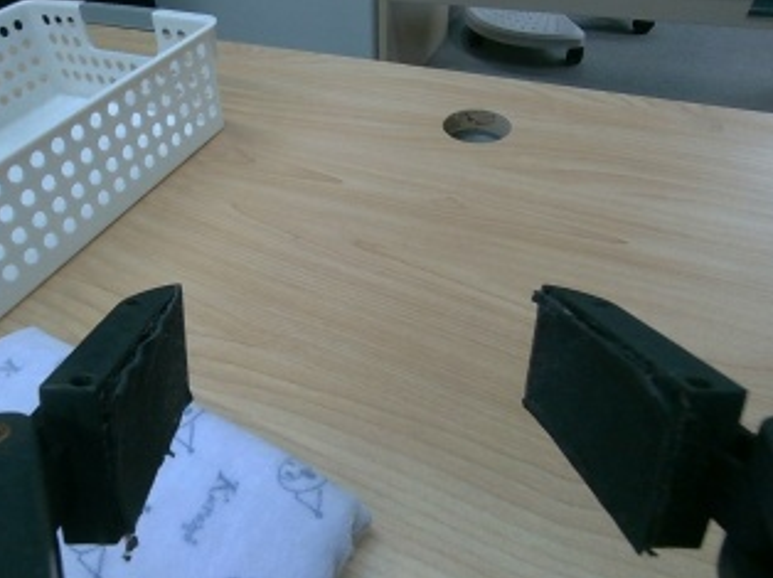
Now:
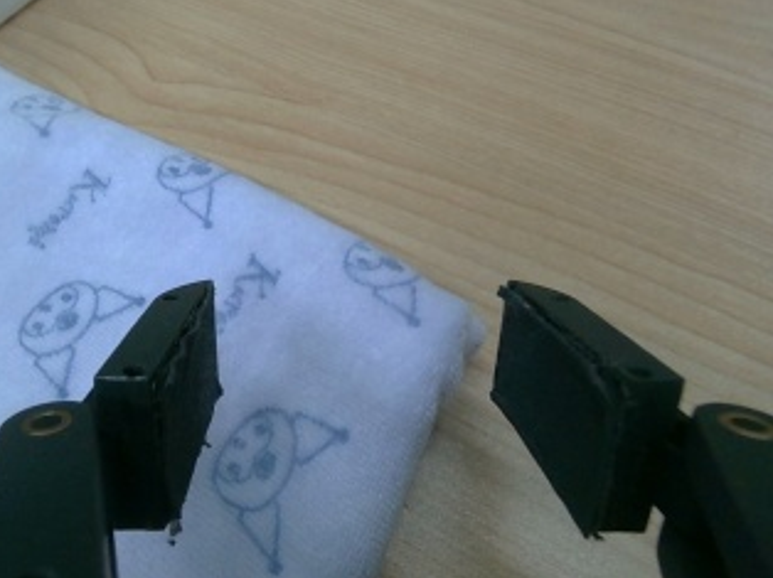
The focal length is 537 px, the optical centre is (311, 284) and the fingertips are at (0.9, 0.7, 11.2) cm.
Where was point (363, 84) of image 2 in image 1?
[295, 329]
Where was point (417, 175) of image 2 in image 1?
[333, 398]
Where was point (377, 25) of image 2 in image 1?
[304, 283]
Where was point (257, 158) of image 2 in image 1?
[222, 389]
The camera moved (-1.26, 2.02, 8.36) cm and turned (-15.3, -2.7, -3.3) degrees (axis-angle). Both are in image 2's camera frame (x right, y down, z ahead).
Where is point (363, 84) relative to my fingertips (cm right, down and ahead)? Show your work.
Match in image 1: (295, 329)
Lens distortion: small
With the camera's turn undone = (295, 329) rotated by (15.3, 2.7, 3.3) degrees = (322, 184)
Shift in y = 184 − 84 = 100 px
Pixels from centre = 184 − 284 = -100 px
Depth = (focal length × move down − pixels from centre × move ahead) ÷ shift = (537 × 2.02 − (-100) × 8.36) ÷ 100 = (1084.74 − (-836)) ÷ 100 = 1920.74 ÷ 100 = 19.2 cm
Right of the camera = (x − centre x) × depth ÷ focal length = (363 − 311) × 19.2 ÷ 537 = 1.9 cm
Down from the camera = (y − centre y) × depth ÷ focal length = (84 − 284) × 19.2 ÷ 537 = -7.2 cm
Offset = (right, down, depth) − fingertips = (1.9, -7.2, 19.2) − (0.9, 0.7, 11.2) = (1.0, -7.9, 8.0) cm
Between the fingers? no
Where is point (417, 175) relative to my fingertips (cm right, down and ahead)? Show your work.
Match in image 1: (333, 398)
Lens distortion: small
With the camera's turn undone = (333, 398) rotated by (15.3, 2.7, 3.3) degrees = (355, 255)
Shift in y = 255 − 175 = 80 px
Pixels from centre = 255 − 284 = -29 px
Depth = (focal length × move down − pixels from centre × move ahead) ÷ shift = (537 × 2.02 − (-29) × 8.36) ÷ 80 = (1084.74 − (-242.44)) ÷ 80 = 1327.18 ÷ 80 = 16.6 cm
Right of the camera = (x − centre x) × depth ÷ focal length = (417 − 311) × 16.6 ÷ 537 = 3.3 cm
Down from the camera = (y − centre y) × depth ÷ focal length = (175 − 284) × 16.6 ÷ 537 = -3.4 cm
Offset = (right, down, depth) − fingertips = (3.3, -3.4, 16.6) − (0.9, 0.7, 11.2) = (2.4, -4.1, 5.4) cm
Between the fingers? no
